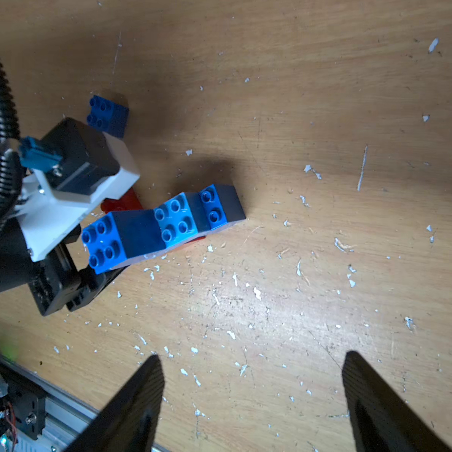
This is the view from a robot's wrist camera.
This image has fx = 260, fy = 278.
Prompt: Tell me if the tool tip is pointed at the giraffe at (170, 222) with no more than 3.7 cm of miss.
Response: nope

Prompt: How far ahead, along the approach direction, is the giraffe at (170, 222) from the gripper fingers?
Response: Looks like 11.2 cm.

